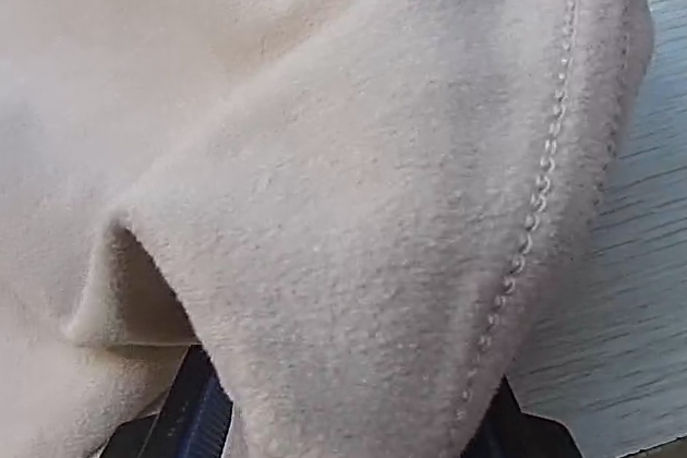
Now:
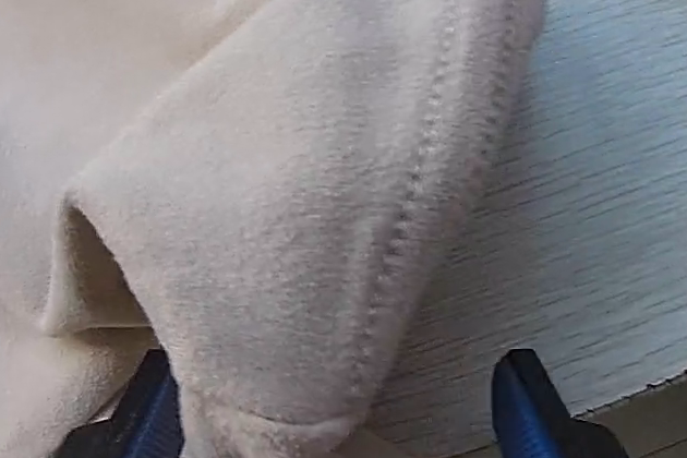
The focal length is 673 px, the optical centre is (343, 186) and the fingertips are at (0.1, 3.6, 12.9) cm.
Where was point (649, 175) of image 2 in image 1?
out of view
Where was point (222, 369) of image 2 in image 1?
[306, 436]
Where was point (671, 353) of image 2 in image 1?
out of view
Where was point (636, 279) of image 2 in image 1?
out of view
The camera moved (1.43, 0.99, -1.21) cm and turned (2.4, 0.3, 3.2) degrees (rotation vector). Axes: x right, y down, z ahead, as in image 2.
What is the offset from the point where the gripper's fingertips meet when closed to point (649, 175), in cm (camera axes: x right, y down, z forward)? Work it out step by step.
In image 1: out of view, so can't triangulate
Depth by eye ≈ 16.8 cm
Right of the camera ≈ 8.2 cm
Down from the camera ≈ -0.3 cm
From the fingertips = (right, down, depth) - fingertips = (8.2, -0.3, 16.8) - (0.1, 3.6, 12.9) = (8.1, -3.9, 3.9) cm
Is that point where the fingertips would close? no
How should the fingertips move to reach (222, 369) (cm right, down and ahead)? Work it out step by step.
In image 1: (306, 436)
Lens distortion: small
Without the rotation = (306, 436) rotated by (-2.4, -0.3, -3.2) degrees = (317, 470)
Shift in y = 470 - 369 = 101 px
Pixels from centre = 470 - 186 = 284 px
Depth = (focal length * move down - pixels from centre * move ahead) / shift = (673 * 0.99 - 284 * (-1.21)) / 101 = (666.27 - (-343.64)) / 101 = 1009.91 / 101 = 10.0 cm
Right of the camera = (x - centre x) * depth / focal length = (222 - 343) * 10.0 / 673 = -1.8 cm
Down from the camera = (y - centre y) * depth / focal length = (369 - 186) * 10.0 / 673 = 2.7 cm
From the fingertips = (right, down, depth) - fingertips = (-1.8, 2.7, 10.0) - (0.1, 3.6, 12.9) = (-1.9, -0.9, -2.9) cm
Is that point where the fingertips would close? maybe
